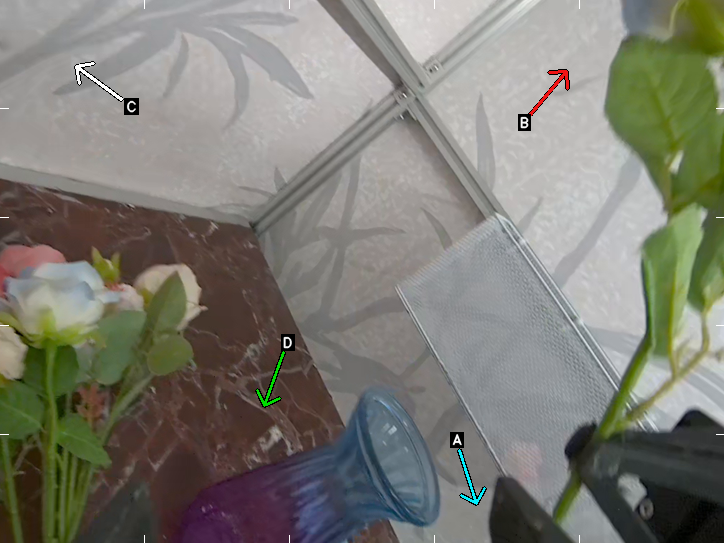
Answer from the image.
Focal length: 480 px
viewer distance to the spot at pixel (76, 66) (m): 0.459
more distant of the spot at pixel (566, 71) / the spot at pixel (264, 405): spot at pixel (566, 71)
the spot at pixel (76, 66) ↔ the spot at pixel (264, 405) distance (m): 0.439
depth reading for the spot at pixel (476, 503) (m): 0.790
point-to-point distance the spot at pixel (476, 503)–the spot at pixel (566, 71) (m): 0.638
